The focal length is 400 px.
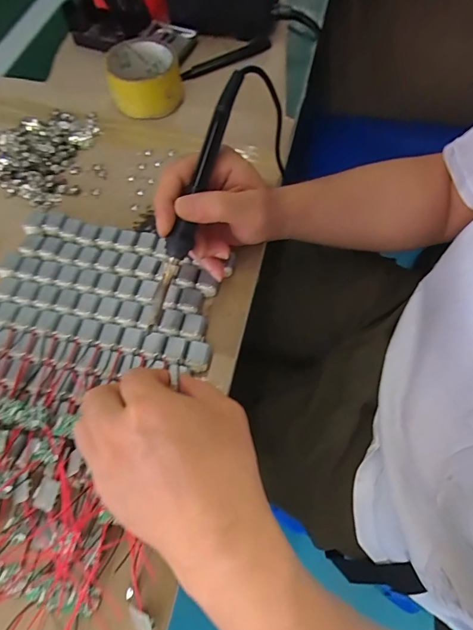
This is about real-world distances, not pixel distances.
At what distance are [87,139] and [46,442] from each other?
0.352m

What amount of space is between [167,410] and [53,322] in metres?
0.181

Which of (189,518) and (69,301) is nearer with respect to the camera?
(189,518)

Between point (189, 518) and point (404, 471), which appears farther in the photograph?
point (404, 471)

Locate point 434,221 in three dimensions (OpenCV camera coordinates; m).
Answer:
(0.217, -0.102, 0.439)

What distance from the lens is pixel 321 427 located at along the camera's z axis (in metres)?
0.417

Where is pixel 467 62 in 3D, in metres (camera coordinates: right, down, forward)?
(0.499, -0.545, 0.866)

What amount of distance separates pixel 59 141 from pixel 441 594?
59.9 cm

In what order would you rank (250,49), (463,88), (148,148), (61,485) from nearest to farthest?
(61,485) → (148,148) → (250,49) → (463,88)

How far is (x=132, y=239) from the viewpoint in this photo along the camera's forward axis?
0.388 metres

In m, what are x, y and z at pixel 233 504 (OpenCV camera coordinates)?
(-0.001, 0.100, 0.210)

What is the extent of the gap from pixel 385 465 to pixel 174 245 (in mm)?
292

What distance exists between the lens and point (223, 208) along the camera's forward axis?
0.965 feet

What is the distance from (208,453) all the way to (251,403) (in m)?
0.232

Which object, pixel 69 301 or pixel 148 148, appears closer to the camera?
pixel 69 301

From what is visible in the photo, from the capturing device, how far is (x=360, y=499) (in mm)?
411

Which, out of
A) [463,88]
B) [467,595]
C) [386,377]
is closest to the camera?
[467,595]

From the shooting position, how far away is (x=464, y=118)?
36.98 inches

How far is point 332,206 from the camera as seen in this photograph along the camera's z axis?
373mm

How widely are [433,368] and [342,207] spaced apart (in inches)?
6.61

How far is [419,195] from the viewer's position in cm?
41.6

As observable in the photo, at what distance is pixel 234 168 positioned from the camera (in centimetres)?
31.4

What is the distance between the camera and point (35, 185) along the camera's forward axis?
0.439 m
